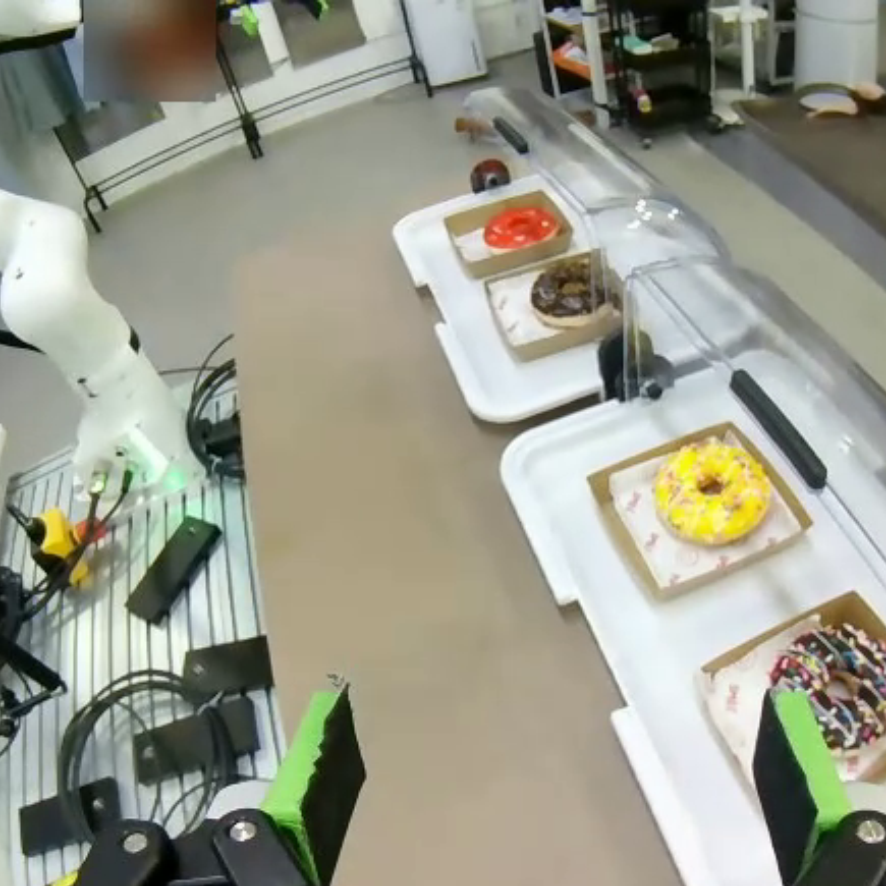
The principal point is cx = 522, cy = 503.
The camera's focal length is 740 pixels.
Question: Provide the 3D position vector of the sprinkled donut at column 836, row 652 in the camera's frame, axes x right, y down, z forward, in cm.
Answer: [21.5, 10.0, 47.0]

